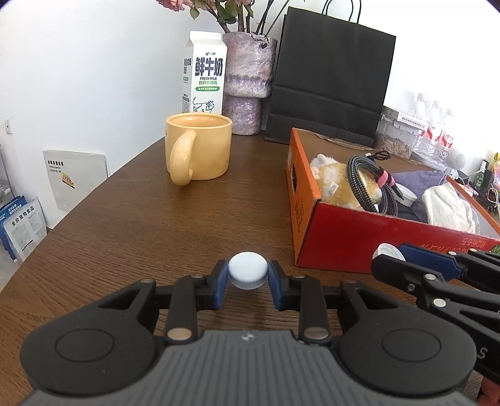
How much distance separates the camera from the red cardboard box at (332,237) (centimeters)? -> 17.9 centimeters
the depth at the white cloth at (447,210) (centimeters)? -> 22.1 centimeters
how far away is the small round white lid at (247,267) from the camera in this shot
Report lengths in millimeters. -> 147 millimeters
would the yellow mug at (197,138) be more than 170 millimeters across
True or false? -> False
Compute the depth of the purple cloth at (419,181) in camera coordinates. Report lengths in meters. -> 0.282 meters
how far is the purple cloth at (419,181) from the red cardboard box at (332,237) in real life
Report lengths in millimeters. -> 225 millimeters
